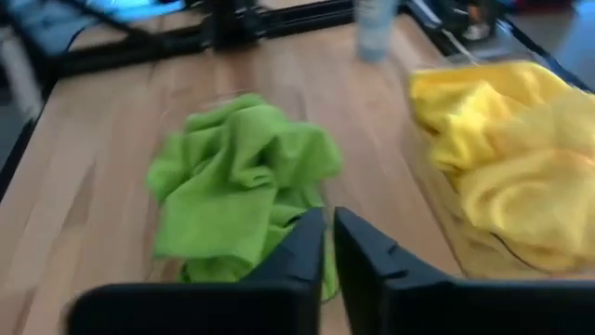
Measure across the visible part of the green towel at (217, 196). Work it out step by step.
Actual size: about 18.6 cm
Opposite edges: (155, 253), (299, 122)
Size in pixels = sqrt((299 - 155)^2 + (253 - 122)^2) = 195 px
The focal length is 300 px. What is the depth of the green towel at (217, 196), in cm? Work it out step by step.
Distance = focal length * actual size / size in pixels = 300 * 18.6 / 195 = 28.6 cm
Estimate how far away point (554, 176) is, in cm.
24.4
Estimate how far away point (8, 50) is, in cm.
52.3
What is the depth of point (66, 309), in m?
0.335
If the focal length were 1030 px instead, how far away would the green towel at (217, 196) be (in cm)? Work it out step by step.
Distance = focal length * actual size / size in pixels = 1030 * 18.6 / 195 = 98.2 cm
